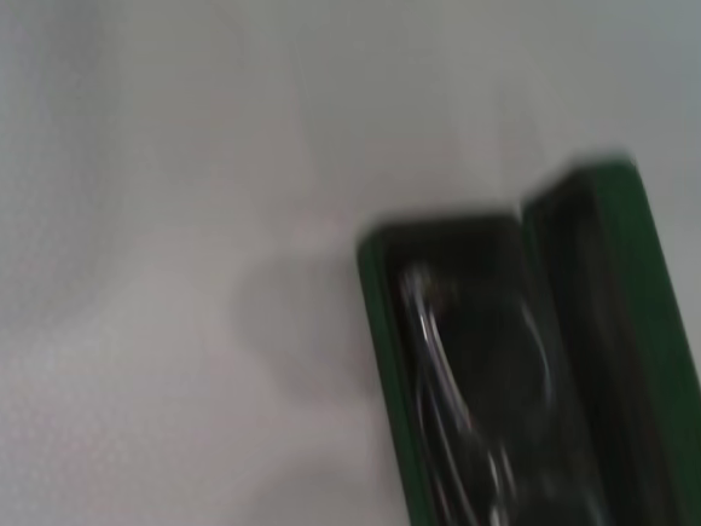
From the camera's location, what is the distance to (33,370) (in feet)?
0.727

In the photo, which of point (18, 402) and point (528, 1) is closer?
point (18, 402)

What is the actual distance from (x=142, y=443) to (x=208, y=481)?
0.94 inches

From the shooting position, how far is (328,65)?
0.279 m

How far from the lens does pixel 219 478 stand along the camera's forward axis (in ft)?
0.765

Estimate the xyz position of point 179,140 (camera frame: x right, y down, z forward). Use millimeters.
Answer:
(-58, -42, 253)

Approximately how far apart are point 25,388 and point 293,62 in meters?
0.145

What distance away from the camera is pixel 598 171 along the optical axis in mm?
222

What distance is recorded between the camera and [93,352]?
0.229 m

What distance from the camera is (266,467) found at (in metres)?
0.239

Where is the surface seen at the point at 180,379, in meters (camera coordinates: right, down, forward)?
(-0.054, 0.037, 0.236)

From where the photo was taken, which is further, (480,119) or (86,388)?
(480,119)

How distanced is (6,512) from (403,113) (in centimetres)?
19.0

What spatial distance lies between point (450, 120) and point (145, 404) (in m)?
0.158

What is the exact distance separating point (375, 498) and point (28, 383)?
0.115 meters

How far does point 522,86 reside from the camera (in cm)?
30.9

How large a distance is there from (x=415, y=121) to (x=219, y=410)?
133 millimetres

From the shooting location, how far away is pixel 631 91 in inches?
13.04

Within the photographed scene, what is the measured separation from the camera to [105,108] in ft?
0.808

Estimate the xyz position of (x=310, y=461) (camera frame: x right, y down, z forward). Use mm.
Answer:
(-13, 66, 244)

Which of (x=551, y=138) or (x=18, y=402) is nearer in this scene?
(x=18, y=402)
